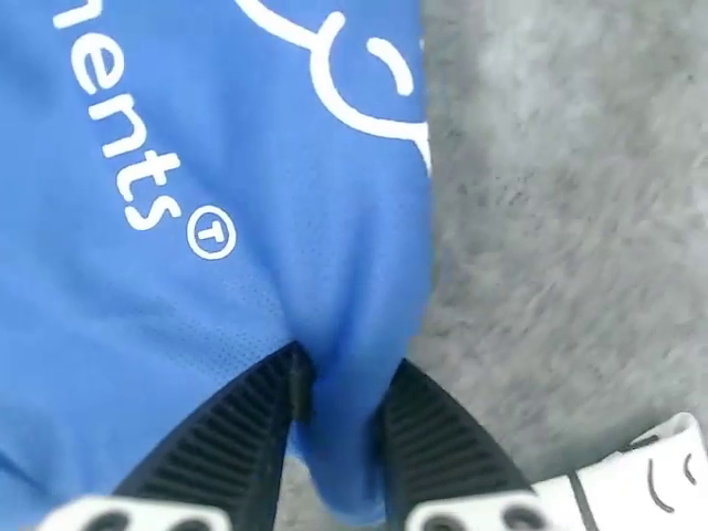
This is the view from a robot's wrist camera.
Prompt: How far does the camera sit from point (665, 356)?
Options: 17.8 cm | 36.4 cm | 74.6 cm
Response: 17.8 cm

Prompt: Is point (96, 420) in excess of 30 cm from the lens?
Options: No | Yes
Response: No

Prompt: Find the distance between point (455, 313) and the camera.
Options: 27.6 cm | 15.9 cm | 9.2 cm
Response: 15.9 cm

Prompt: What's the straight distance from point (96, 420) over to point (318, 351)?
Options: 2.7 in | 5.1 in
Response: 2.7 in

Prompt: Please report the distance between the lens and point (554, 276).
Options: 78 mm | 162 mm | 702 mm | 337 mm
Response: 162 mm

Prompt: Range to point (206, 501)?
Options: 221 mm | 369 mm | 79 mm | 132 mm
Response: 79 mm

